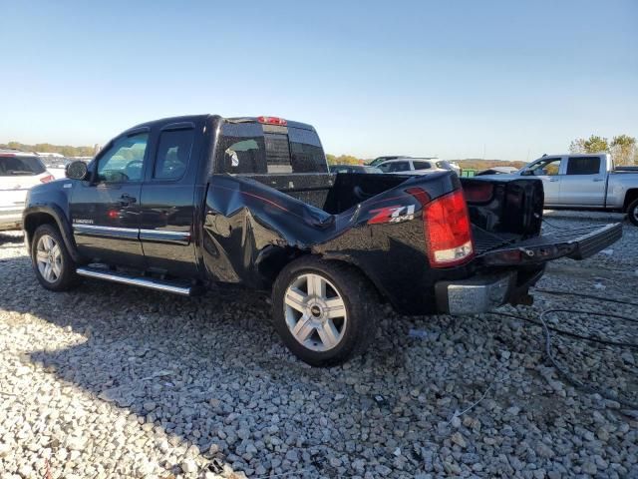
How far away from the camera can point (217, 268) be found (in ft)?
13.4

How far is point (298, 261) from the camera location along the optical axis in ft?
11.7

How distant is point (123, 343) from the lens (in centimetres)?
411

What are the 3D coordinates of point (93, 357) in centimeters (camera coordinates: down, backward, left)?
(94, -382, 180)

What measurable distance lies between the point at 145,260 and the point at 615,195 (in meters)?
12.8

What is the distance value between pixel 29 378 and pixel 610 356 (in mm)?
4385

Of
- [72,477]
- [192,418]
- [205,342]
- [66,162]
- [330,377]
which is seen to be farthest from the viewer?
[66,162]

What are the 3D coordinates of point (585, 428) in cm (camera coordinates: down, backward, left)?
(111, -281, -157)

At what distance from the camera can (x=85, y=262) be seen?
5426 millimetres

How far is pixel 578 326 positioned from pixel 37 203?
19.6 feet

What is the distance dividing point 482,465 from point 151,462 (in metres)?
1.75

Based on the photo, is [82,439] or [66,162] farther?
[66,162]

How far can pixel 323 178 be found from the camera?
5.01 metres

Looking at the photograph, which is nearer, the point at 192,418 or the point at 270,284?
the point at 192,418

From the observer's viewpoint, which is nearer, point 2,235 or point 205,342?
point 205,342

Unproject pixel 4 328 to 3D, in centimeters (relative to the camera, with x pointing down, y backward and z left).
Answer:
(85, -453, 298)

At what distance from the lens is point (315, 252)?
3.48 m

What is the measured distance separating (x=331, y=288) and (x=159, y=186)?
1983 mm

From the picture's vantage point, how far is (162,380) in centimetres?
343

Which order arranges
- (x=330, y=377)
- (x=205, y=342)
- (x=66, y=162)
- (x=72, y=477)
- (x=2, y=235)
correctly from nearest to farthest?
(x=72, y=477) < (x=330, y=377) < (x=205, y=342) < (x=2, y=235) < (x=66, y=162)

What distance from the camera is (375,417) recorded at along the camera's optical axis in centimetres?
297

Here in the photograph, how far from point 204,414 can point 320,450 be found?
2.59ft

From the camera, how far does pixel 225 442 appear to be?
2.70m
